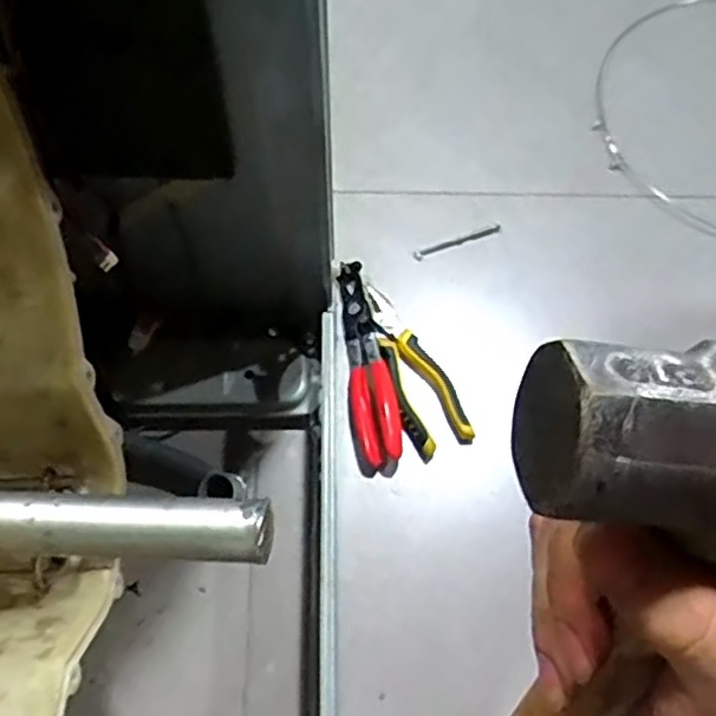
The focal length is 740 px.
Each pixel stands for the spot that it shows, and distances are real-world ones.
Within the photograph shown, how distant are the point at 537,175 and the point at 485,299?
255 millimetres

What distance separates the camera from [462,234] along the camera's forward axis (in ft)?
2.612

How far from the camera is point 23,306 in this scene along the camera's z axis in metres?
0.442

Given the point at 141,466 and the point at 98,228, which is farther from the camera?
the point at 141,466

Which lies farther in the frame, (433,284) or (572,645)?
(433,284)

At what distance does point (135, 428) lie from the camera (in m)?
0.691

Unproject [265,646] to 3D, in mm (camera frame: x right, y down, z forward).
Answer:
(-82, 255, 650)

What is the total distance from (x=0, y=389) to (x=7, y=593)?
0.129 meters

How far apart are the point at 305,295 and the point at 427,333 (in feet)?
0.478

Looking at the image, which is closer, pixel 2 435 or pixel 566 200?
pixel 2 435

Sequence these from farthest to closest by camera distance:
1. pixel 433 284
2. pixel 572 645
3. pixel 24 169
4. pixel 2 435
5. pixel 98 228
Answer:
pixel 433 284, pixel 98 228, pixel 2 435, pixel 24 169, pixel 572 645

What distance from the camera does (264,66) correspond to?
440 mm

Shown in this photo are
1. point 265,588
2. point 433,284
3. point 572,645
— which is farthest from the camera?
point 433,284

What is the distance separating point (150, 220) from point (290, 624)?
37.1 centimetres

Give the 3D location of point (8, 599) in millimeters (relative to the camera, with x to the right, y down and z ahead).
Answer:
(-217, 150, 460)

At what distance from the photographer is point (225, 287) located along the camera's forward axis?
2.241 feet

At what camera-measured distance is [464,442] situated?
71.3cm

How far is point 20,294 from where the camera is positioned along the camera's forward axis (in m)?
0.440

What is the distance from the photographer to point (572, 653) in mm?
200

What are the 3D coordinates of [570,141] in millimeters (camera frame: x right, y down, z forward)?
(257, -262, 897)

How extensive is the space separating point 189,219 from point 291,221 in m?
0.082

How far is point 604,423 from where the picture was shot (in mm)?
140

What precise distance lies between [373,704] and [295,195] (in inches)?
16.77
